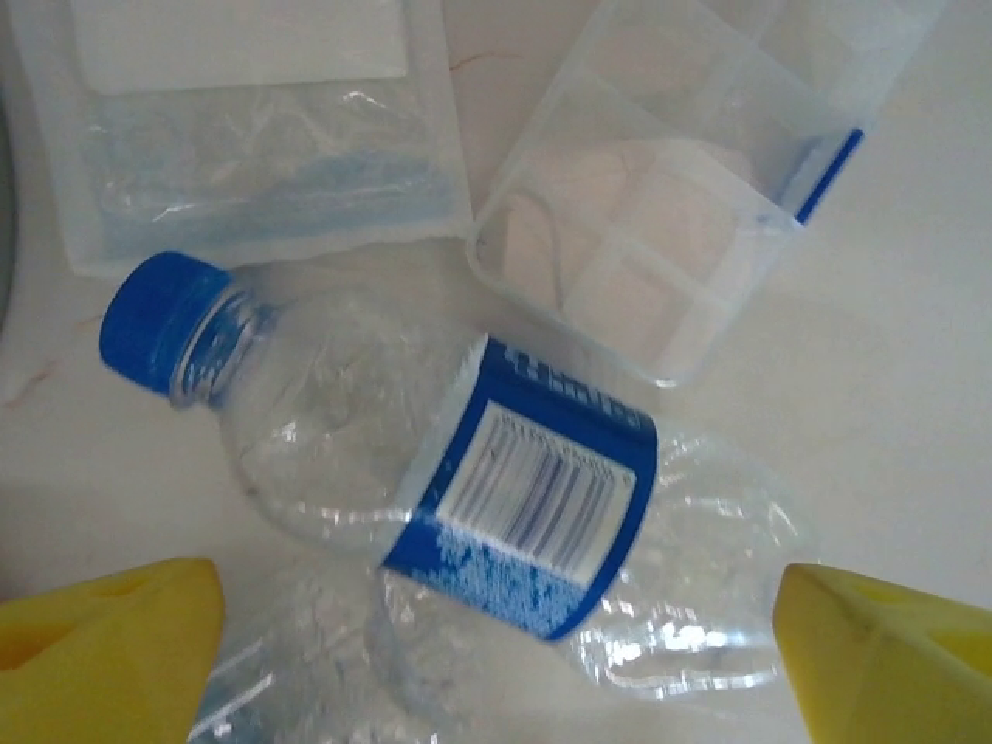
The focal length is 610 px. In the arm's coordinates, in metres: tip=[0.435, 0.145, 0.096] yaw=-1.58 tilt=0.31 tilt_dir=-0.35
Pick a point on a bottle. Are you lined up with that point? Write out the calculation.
Bottle: pixel (408, 442)
Where the gripper would land: (490, 534)
Gap right in the image ≈ -0.015 m
Gap up in the image ≈ 0.016 m
Image right, in the arm's axes = (cos(yaw), sin(yaw)) = (cos(-1.58), sin(-1.58)) = (-0.009, -1.000)
Image up, in the arm's axes = (-sin(yaw), cos(yaw)) = (1.000, -0.009)
Move = gap right · image right + gap up · image up = -0.015 · (-0.009, -1.000) + 0.016 · (1.000, -0.009) = (0.016, 0.015) m
Target = tip + move = (0.435, 0.145) + (0.016, 0.015) = (0.451, 0.160) m
Distance to move = √(0.016² + 0.015²) = 0.022 m
Lined up (within 0.02 m)? 0.022 ≥ 0.02, so no
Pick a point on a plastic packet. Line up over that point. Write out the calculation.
Plastic packet: pixel (205, 135)
Where the gripper would land: (490, 534)
Gap right in the image ≈ -0.064 m
Gap up in the image ≈ 0.079 m
Image right, in the arm's axes = (cos(yaw), sin(yaw)) = (cos(-1.58), sin(-1.58)) = (-0.009, -1.000)
Image up, in the arm's axes = (-sin(yaw), cos(yaw)) = (1.000, -0.009)
Move = gap right · image right + gap up · image up = -0.064 · (-0.009, -1.000) + 0.079 · (1.000, -0.009) = (0.080, 0.063) m
Target = tip + move = (0.435, 0.145) + (0.080, 0.063) = (0.515, 0.208) m
Distance to move = √(0.080² + 0.063²) = 0.102 m
Lined up to begin with (within 0.02 m)? 0.102 ≥ 0.02, so no
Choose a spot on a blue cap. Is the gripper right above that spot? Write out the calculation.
Blue cap: pixel (160, 306)
Where the gripper would land: (490, 534)
Gap right in the image ≈ -0.065 m
Gap up in the image ≈ 0.040 m
Image right, in the arm's axes = (cos(yaw), sin(yaw)) = (cos(-1.58), sin(-1.58)) = (-0.009, -1.000)
Image up, in the arm's axes = (-sin(yaw), cos(yaw)) = (1.000, -0.009)
Move = gap right · image right + gap up · image up = -0.065 · (-0.009, -1.000) + 0.040 · (1.000, -0.009) = (0.041, 0.065) m
Target = tip + move = (0.435, 0.145) + (0.041, 0.065) = (0.476, 0.210) m
Distance to move = √(0.041² + 0.065²) = 0.077 m
Lined up (within 0.02 m)? 0.077 ≥ 0.02, so no
